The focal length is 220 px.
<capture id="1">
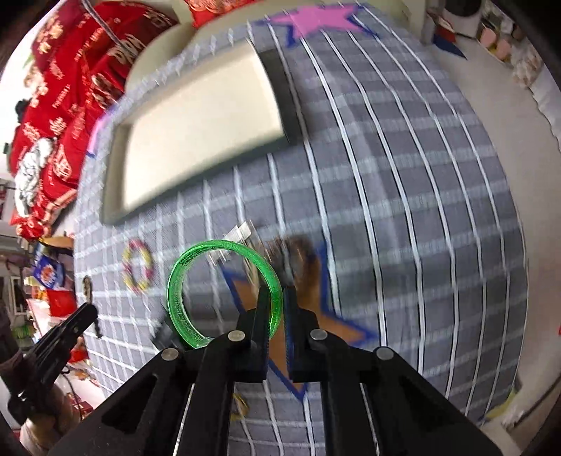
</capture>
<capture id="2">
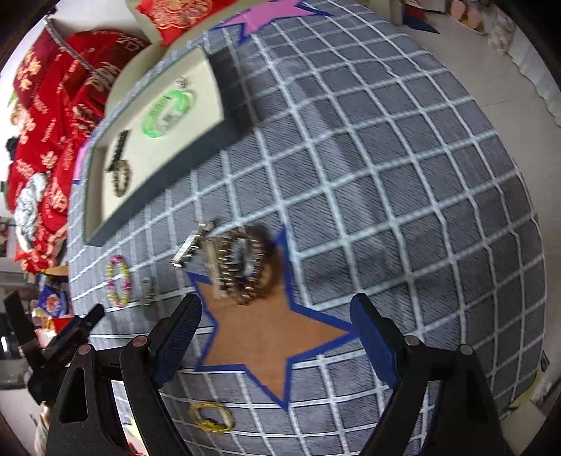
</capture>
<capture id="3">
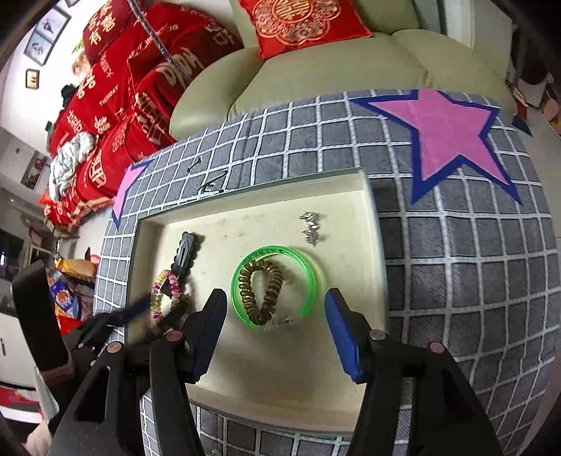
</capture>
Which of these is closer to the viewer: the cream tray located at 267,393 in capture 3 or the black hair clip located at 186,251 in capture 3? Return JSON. {"value": "cream tray"}
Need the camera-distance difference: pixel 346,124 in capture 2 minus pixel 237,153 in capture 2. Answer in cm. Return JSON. {"value_cm": -3.3}
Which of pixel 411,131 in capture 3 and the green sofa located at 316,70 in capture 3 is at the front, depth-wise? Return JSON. {"value": "pixel 411,131 in capture 3"}
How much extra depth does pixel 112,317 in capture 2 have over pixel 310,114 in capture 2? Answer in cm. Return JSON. {"value_cm": 7.5}
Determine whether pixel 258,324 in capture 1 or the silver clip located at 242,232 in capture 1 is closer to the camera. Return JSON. {"value": "pixel 258,324 in capture 1"}
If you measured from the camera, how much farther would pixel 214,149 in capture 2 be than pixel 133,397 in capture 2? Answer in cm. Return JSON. {"value_cm": 15.1}
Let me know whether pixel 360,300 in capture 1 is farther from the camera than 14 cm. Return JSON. {"value": true}
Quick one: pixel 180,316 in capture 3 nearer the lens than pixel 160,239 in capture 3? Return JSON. {"value": true}
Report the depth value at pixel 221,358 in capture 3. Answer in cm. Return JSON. {"value_cm": 19.0}
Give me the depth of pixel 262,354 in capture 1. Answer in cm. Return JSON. {"value_cm": 7.1}
